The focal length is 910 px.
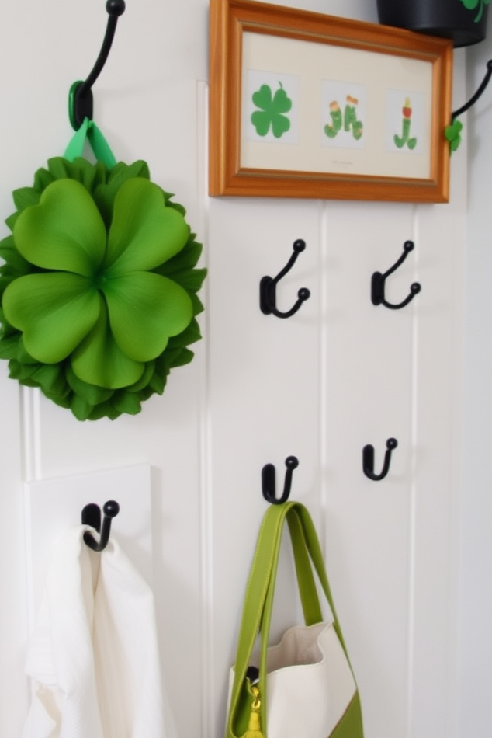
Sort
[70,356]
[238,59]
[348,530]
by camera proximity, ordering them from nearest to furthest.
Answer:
[70,356] → [238,59] → [348,530]

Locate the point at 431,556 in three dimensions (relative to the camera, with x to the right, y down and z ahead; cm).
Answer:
(27, 27, 132)

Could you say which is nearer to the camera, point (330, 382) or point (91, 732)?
point (91, 732)

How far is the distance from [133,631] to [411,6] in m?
0.79

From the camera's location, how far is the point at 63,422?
92 centimetres

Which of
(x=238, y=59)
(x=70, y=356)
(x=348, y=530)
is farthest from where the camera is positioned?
(x=348, y=530)

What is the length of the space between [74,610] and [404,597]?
58 cm

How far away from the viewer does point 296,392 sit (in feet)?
3.70

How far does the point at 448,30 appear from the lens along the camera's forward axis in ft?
3.66

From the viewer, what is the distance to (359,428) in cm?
121

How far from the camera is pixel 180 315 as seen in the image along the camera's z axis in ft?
2.85

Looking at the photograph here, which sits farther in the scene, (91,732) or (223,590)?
(223,590)

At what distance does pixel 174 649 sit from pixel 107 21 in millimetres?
687

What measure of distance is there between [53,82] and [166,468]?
16.8 inches

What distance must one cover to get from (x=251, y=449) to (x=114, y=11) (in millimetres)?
518

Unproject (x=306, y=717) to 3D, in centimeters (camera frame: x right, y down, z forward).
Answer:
(7, 39, 104)

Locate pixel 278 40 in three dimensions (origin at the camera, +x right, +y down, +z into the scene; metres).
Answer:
(0.04, -0.38, 1.04)

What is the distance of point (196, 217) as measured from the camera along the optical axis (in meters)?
1.02

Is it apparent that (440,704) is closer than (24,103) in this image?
No

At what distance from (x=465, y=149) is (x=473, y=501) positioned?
0.51 m

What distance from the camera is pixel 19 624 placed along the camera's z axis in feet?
2.98

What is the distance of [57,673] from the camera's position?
0.85 m

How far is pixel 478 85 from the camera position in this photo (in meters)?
1.29
